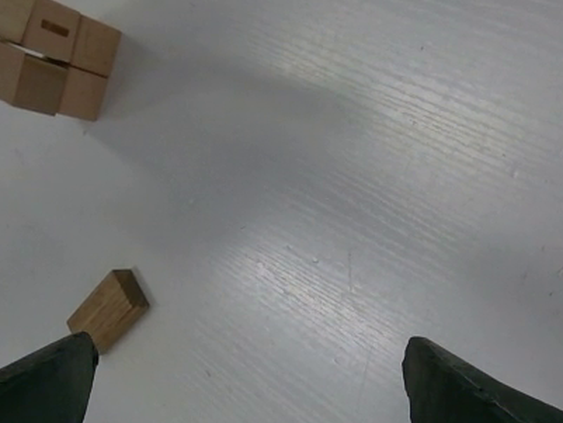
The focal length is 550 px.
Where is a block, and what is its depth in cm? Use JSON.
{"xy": [117, 305], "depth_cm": 33.8}
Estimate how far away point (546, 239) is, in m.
0.218
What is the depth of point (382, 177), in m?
0.256
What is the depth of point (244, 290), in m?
0.301
